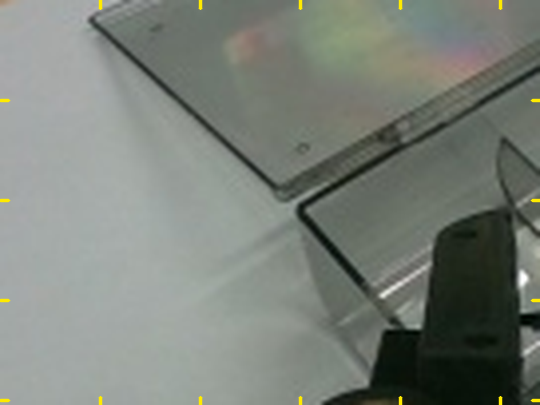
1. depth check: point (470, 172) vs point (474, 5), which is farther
Point (474, 5)
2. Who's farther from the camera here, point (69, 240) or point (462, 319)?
Point (69, 240)
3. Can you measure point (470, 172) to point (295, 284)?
0.056 meters
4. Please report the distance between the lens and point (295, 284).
0.239 meters
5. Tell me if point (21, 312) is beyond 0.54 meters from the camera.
No
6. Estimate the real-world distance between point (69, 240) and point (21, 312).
0.023 meters
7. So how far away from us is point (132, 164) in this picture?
0.269 meters
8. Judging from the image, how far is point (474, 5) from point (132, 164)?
0.121 meters
